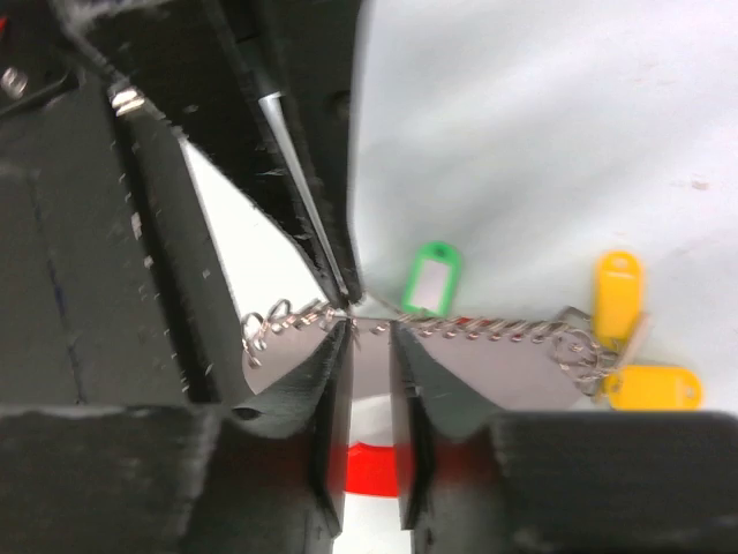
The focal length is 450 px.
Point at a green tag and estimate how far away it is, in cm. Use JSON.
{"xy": [434, 276], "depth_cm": 23.3}
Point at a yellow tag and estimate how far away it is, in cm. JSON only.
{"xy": [641, 387], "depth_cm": 20.5}
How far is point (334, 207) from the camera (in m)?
0.129
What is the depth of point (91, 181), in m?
0.279
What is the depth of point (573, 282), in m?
0.226
